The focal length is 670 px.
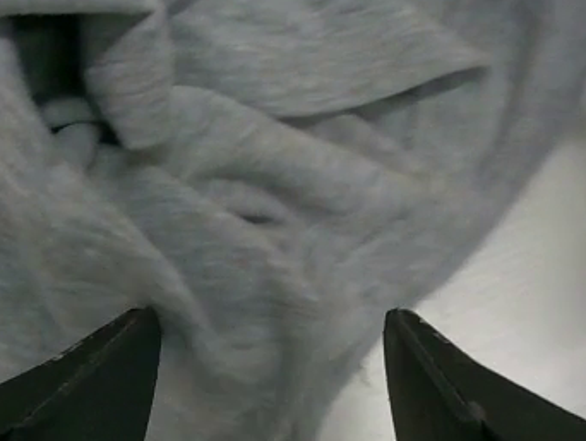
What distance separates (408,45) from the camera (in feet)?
0.635

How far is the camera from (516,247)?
20.1 centimetres

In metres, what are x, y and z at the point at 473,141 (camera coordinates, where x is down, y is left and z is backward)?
(-0.023, -0.054, -0.200)

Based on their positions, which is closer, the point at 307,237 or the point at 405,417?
the point at 405,417

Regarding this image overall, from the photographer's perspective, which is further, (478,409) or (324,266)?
(324,266)

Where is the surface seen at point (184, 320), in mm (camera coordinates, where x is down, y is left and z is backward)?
(25, 27, -167)

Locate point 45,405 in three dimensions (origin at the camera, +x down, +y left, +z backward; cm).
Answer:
(2.5, 3.4, -8.9)

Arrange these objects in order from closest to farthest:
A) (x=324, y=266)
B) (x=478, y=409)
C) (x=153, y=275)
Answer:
(x=478, y=409), (x=153, y=275), (x=324, y=266)

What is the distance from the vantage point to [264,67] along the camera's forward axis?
0.188 m

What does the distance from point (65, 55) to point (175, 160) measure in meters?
0.041

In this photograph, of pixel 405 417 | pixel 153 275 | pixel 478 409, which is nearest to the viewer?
pixel 478 409

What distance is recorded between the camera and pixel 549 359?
19.9 centimetres

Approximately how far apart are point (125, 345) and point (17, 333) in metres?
0.059

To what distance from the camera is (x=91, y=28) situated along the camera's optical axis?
17.0 cm

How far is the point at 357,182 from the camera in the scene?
18.6 cm

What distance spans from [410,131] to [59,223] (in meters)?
0.102

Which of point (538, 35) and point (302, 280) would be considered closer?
point (302, 280)

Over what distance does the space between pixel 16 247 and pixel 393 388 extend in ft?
0.323

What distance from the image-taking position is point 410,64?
0.636 feet

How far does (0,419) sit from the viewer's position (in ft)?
0.277

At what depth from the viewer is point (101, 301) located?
167 mm

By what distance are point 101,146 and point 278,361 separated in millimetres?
75

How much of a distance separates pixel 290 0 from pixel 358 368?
10.7 cm
